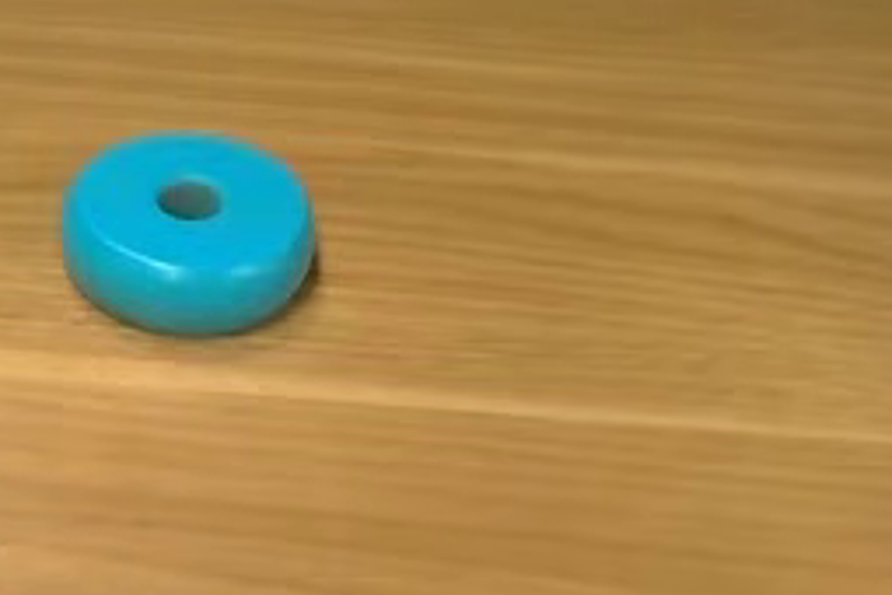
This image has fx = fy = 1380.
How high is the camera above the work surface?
The camera is at 21.1cm.
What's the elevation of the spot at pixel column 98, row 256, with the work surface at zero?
It's 1.5cm up.
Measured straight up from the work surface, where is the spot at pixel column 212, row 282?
Its height is 1.6cm.
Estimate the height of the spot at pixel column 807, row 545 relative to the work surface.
It's 0.0cm up.
